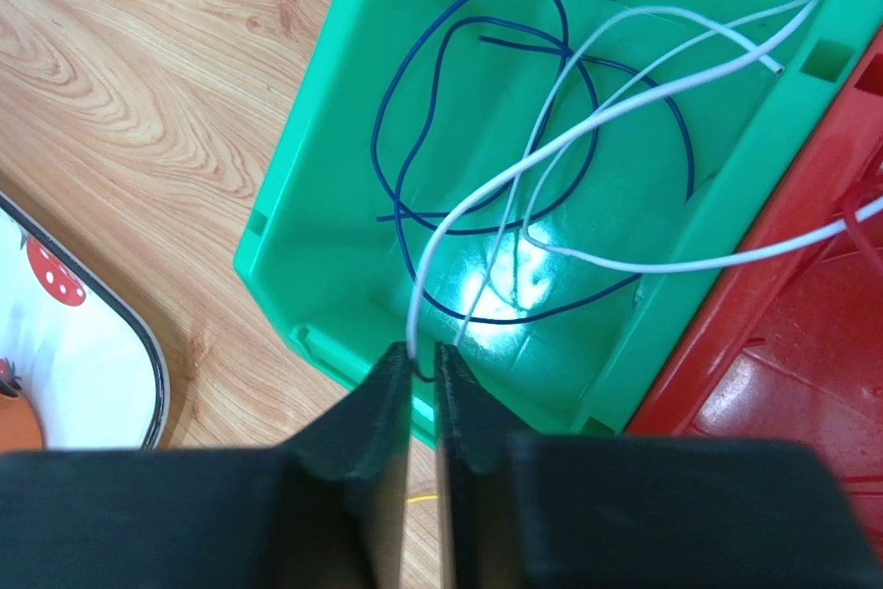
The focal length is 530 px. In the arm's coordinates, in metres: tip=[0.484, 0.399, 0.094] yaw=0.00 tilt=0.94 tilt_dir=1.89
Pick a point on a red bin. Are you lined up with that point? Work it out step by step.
Red bin: pixel (827, 405)
Where the gripper would land if lowered vertically: (489, 333)
Error right in the picture ≈ 0.112 m
Error up in the picture ≈ -0.020 m
Picture right, in the arm's axes = (cos(yaw), sin(yaw)) = (cos(0.00), sin(0.00)) = (1.000, 0.000)
Picture up, in the arm's axes = (-sin(yaw), cos(yaw)) = (0.000, 1.000)
Move = error right × picture right + error up × picture up = 0.112 × (1.000, 0.000) + (-0.020) × (0.000, 1.000) = (0.112, -0.020) m
New position = tip + move = (0.484, 0.399) + (0.112, -0.020) = (0.596, 0.379) m
Distance to move = √(0.112² + (-0.020)²) = 0.114 m
Lined up (within 0.02 m)? 0.114 ≥ 0.02, so no
